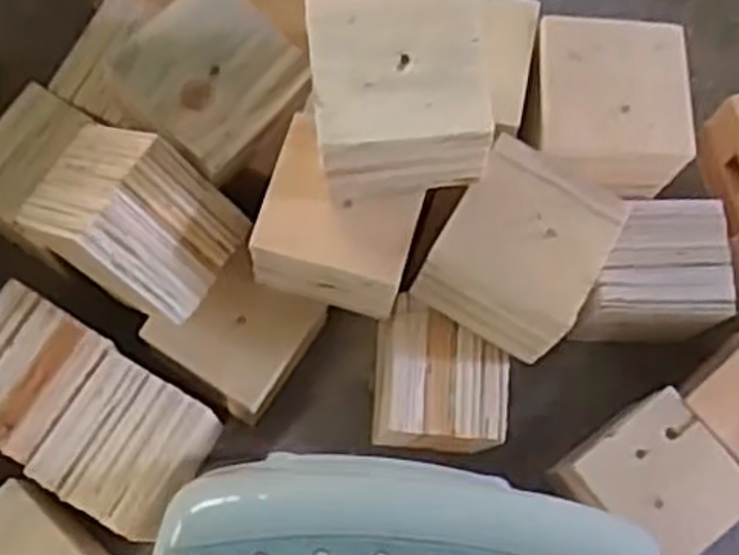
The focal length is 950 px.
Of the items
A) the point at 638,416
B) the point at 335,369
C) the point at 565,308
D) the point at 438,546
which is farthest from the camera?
the point at 335,369

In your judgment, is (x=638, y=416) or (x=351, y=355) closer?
(x=638, y=416)

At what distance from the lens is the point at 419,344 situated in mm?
622

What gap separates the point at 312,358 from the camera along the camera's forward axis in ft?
2.333

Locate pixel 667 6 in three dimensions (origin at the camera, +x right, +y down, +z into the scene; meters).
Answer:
(0.250, -0.227, 0.804)

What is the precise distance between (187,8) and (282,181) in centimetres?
12.3

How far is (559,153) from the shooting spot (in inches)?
23.57

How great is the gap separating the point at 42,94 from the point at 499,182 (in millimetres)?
323

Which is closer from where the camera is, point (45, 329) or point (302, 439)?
point (45, 329)

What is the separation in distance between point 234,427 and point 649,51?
0.382 meters

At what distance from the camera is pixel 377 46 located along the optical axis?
51.5cm

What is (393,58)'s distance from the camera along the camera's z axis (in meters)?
0.515

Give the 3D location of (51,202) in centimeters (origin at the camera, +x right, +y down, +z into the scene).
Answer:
(-20.1, -4.7, 59.8)

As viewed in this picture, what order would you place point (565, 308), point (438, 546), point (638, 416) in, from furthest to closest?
point (638, 416)
point (565, 308)
point (438, 546)

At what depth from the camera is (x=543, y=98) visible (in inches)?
23.97

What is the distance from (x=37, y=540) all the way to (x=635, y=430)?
391 millimetres

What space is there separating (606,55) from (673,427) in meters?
0.246

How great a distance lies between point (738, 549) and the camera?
0.686 meters

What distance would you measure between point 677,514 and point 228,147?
1.217ft

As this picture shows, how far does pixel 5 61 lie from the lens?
2.512ft

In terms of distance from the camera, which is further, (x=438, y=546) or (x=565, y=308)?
(x=565, y=308)

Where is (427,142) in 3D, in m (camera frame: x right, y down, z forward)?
(0.031, -0.071, 0.506)

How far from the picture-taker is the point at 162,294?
594 mm
